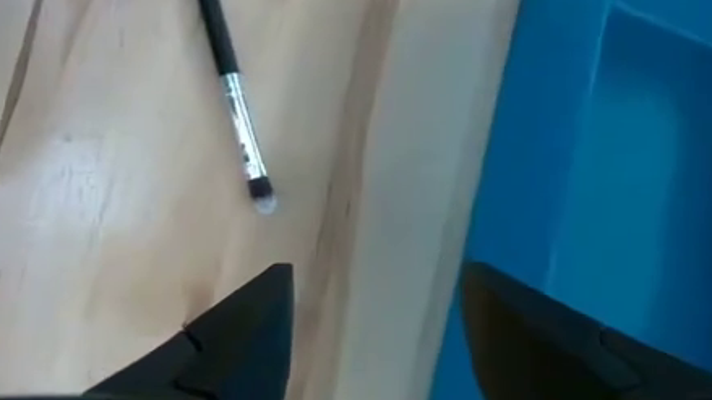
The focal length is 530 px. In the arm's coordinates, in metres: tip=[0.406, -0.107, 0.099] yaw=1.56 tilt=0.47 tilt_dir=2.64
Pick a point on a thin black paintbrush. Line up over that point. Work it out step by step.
Thin black paintbrush: at (261, 190)
Spot straight below the gripper: (301, 261)
Offset right in the picture: about -0.017 m
Offset up in the picture: about 0.028 m
Picture right, in the arm's axes = (cos(yaw), sin(yaw)) = (cos(1.56), sin(1.56)) = (0.011, 1.000)
Picture up, in the arm's axes = (-sin(yaw), cos(yaw)) = (-1.000, 0.011)
Move = offset right * picture right + offset up * picture up = -0.017 * (0.011, 1.000) + 0.028 * (-1.000, 0.011) = (-0.028, -0.017) m
Goal = tip + move = (0.406, -0.107) + (-0.028, -0.017) = (0.378, -0.124) m
Distance to move = sqrt((-0.028)^2 + (-0.017)^2) = 0.033 m
Lined up before the move (within 0.02 m)? 0.033 >= 0.02, so no
